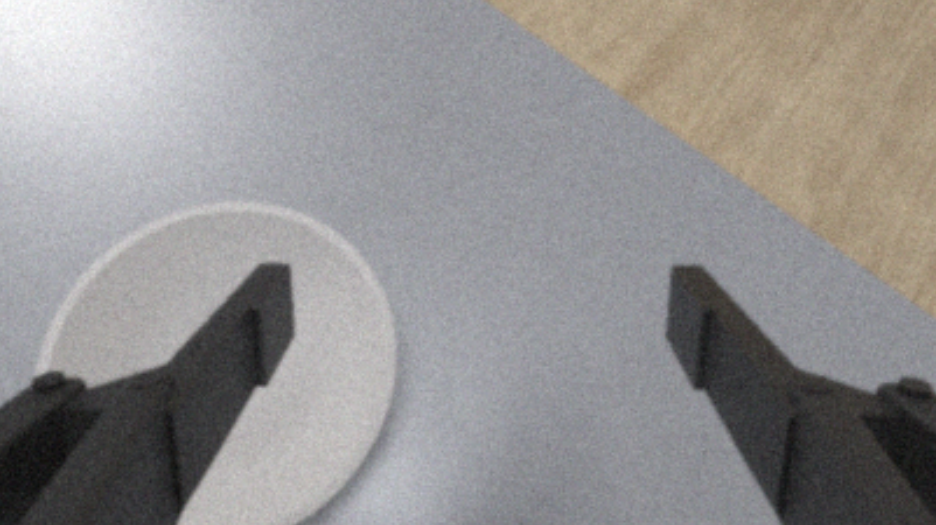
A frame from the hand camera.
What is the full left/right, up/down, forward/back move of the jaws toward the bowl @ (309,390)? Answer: left 5.2 centimeters; down 4.7 centimeters; forward 3.7 centimeters
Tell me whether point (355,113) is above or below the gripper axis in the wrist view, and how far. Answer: up 2.7 centimeters
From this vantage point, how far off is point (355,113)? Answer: 26.4 centimeters
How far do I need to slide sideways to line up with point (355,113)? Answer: left 4.7 centimeters
